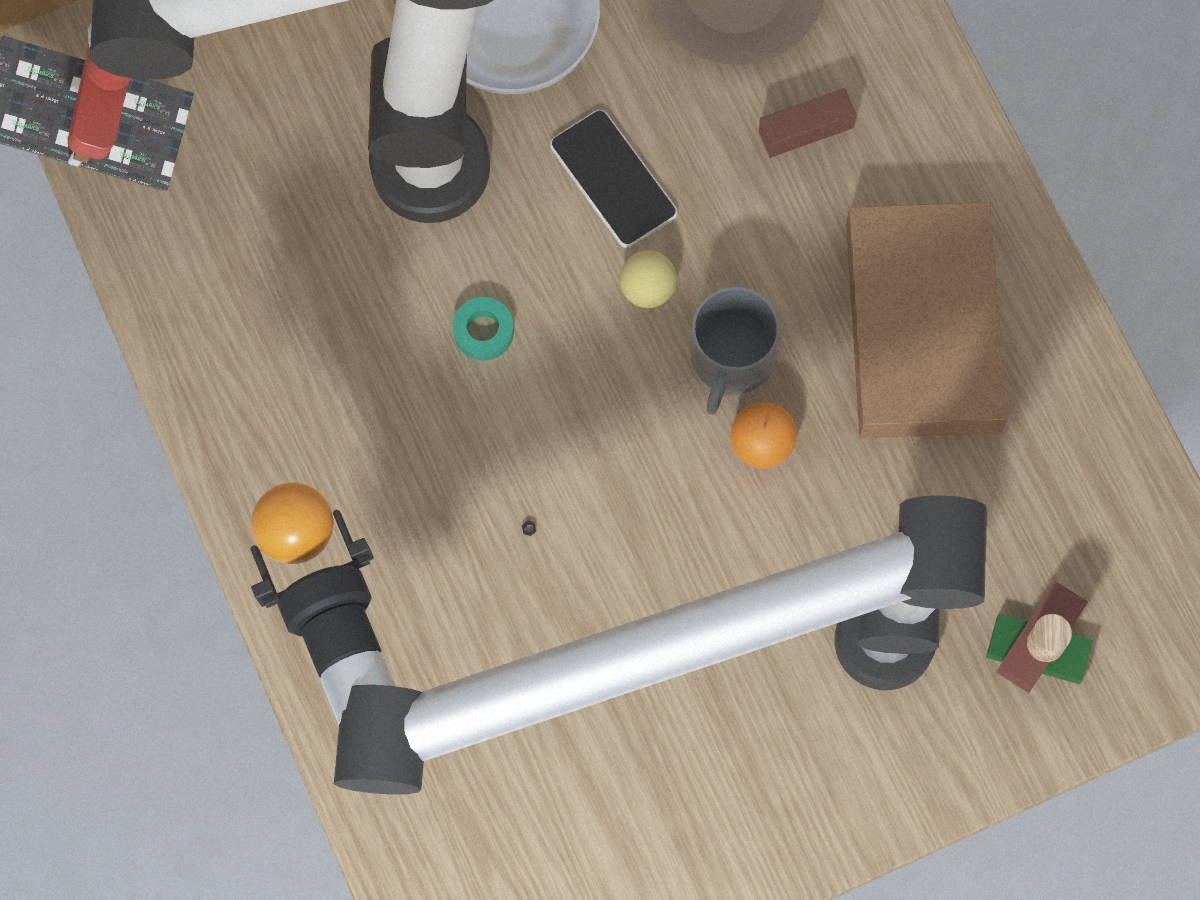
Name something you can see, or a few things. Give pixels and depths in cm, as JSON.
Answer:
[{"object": "box", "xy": [925, 320], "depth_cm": 273.6}, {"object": "block", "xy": [807, 122], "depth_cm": 280.7}]

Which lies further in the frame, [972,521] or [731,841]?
[731,841]

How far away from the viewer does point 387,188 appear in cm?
279.7

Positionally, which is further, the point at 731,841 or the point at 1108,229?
the point at 1108,229

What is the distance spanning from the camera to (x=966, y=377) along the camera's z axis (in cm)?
271.9

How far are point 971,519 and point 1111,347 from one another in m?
0.511

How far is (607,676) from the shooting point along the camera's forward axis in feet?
7.646

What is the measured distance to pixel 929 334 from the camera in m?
2.732

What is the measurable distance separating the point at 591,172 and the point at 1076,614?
65.5 centimetres

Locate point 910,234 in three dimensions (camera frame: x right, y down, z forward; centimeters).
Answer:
(30.5, -21.2, 276.1)

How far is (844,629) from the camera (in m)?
2.664

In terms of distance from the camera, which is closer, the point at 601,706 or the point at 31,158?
the point at 601,706

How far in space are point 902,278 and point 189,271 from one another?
710 mm

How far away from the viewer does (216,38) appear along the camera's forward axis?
9.461ft

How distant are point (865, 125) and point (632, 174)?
24.3 centimetres

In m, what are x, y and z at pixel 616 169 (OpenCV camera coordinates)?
(0.017, -0.282, 2.827)

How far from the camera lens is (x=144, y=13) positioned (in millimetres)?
2446

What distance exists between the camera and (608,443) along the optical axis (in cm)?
275.6
